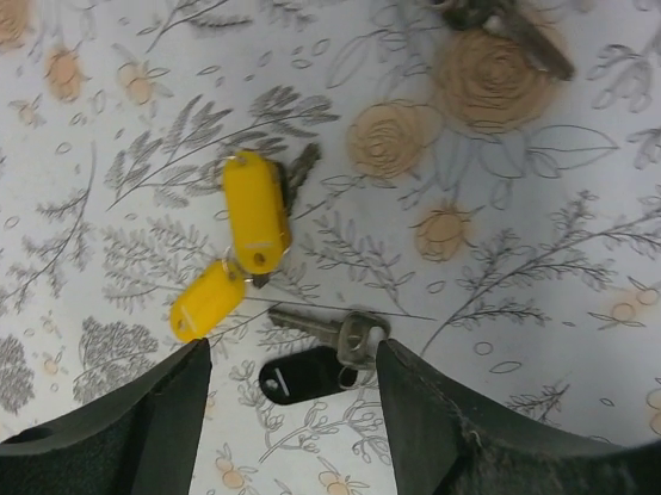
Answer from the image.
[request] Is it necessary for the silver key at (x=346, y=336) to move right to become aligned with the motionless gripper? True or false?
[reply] false
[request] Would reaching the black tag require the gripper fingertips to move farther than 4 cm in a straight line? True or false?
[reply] true
